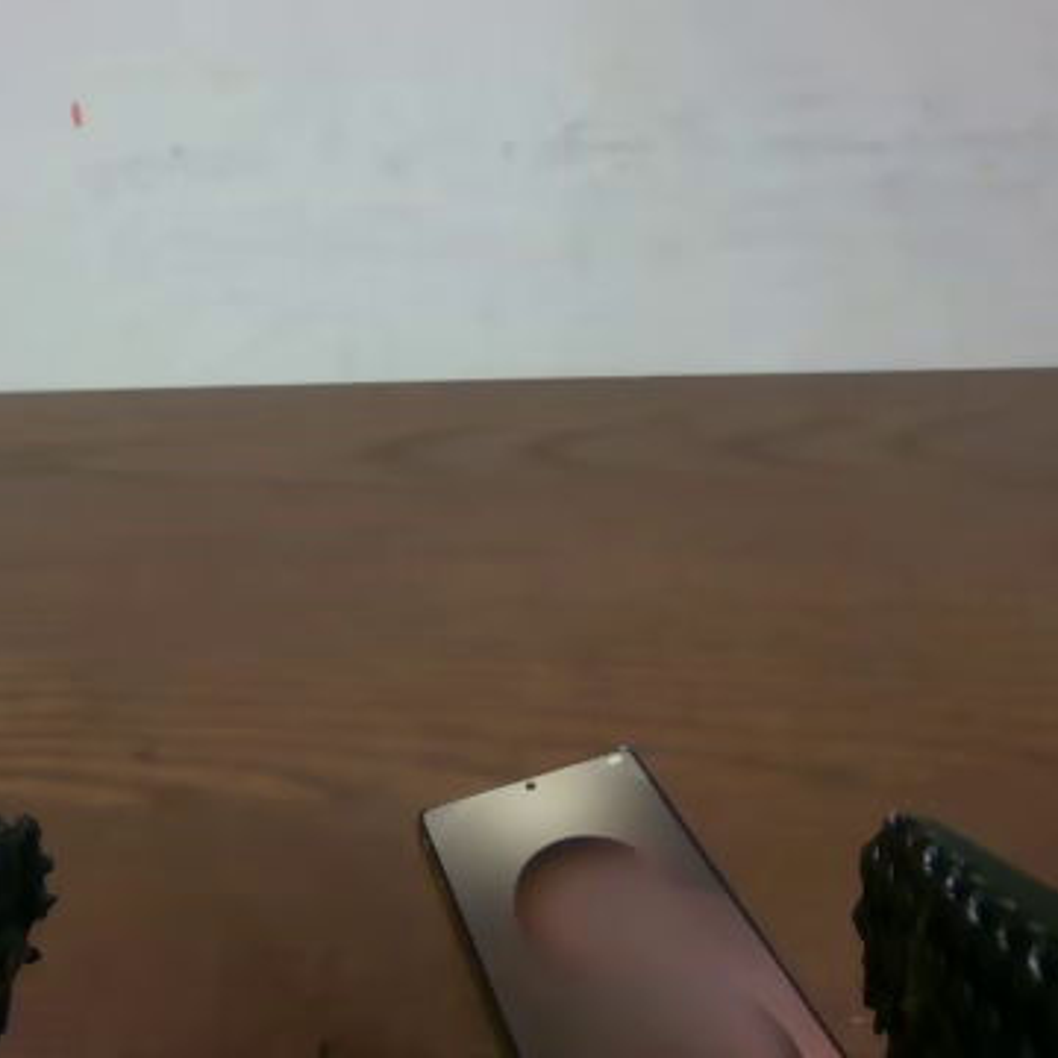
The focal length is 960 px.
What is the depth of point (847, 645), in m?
0.379
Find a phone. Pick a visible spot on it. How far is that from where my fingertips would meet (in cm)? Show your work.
Where the fingertips would meet: pixel (445, 867), depth ≈ 9.5 cm
Phone: pixel (618, 953), depth ≈ 25.7 cm
Forward = object depth − fingertip depth = 25.7 − 9.5 = 16.2 cm
Right of the fingertips ≈ 4.5 cm
Down from the fingertips ≈ 8.1 cm
Distance = √(forward² + right² + down²) = √(16.2² + 4.5² + 8.1²) = 18.7 cm
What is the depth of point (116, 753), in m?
0.335
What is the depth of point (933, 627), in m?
0.389
